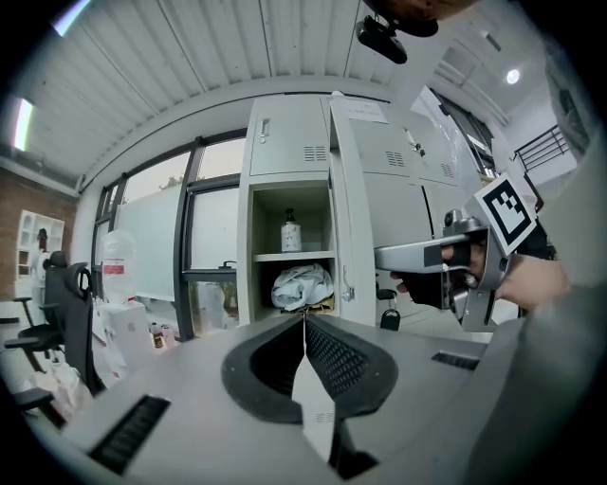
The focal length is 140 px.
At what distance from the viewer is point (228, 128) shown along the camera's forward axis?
1.26m

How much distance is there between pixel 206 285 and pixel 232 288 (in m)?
0.29

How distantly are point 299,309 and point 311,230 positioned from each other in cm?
32.5

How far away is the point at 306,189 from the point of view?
446mm

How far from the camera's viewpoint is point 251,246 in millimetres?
412

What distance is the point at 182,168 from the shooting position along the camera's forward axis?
1.26 m

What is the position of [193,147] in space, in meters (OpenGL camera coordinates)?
(-1.251, 1.108, -1.220)

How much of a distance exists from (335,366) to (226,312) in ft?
4.61

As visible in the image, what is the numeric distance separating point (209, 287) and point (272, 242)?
3.375 ft

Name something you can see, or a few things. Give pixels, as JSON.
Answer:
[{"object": "slatted ceiling", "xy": [190, 57]}, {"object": "strip light", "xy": [20, 123]}, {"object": "brick wall", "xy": [38, 204]}, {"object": "chair stand tall dark-framed windows", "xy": [156, 245]}]

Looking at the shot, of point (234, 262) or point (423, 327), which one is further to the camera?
point (234, 262)

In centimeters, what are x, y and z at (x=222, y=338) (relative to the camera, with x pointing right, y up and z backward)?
(-4.7, -5.5, -6.7)

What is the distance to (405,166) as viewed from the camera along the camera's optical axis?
417 mm

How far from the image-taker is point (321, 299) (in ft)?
1.59

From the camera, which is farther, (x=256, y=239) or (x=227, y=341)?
(x=256, y=239)

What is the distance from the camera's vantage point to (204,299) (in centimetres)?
114.9

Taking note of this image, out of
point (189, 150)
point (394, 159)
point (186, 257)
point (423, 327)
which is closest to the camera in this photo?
point (423, 327)

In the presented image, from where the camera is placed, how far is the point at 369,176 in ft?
1.33
